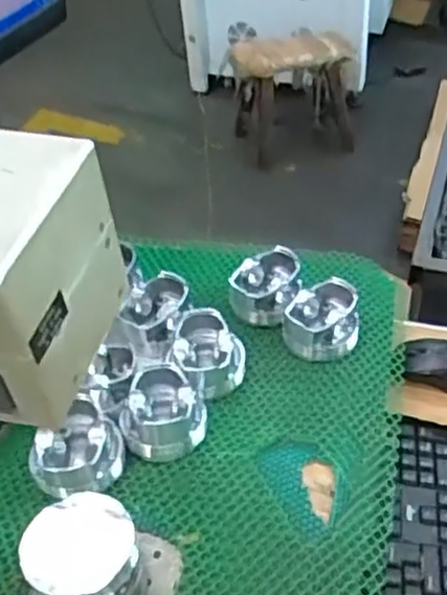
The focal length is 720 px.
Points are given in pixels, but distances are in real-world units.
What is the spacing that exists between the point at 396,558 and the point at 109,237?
18.16 inches

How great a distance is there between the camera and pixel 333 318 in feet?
2.513

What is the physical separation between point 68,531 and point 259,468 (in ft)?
0.594

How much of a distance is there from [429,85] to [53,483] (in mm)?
2349

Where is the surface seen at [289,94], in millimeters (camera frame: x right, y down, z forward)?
(229, -684, 2458)

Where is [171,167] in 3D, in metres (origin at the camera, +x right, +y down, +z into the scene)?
(-0.156, -0.407, 2.339)

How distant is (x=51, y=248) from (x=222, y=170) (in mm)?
1977

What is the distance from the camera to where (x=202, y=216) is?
231.4 centimetres

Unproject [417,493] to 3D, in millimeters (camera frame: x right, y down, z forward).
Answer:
(199, 201, 716)

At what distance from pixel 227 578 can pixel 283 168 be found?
1.823 metres

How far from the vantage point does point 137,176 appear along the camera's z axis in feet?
7.552

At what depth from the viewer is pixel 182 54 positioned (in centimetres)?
249.0

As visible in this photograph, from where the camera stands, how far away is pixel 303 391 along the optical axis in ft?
2.387

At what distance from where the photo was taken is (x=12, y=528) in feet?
2.106

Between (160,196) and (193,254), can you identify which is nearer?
(193,254)

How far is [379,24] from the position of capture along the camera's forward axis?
2.675m

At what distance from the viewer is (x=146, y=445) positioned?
0.666 metres

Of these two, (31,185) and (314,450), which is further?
(314,450)

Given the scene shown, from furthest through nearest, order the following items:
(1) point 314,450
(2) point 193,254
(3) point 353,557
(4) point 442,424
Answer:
1. (2) point 193,254
2. (4) point 442,424
3. (1) point 314,450
4. (3) point 353,557

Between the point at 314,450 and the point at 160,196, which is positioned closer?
the point at 314,450

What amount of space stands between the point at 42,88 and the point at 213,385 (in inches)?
73.40

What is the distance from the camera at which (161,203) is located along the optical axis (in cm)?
230.7

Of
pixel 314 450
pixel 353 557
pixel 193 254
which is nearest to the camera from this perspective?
pixel 353 557
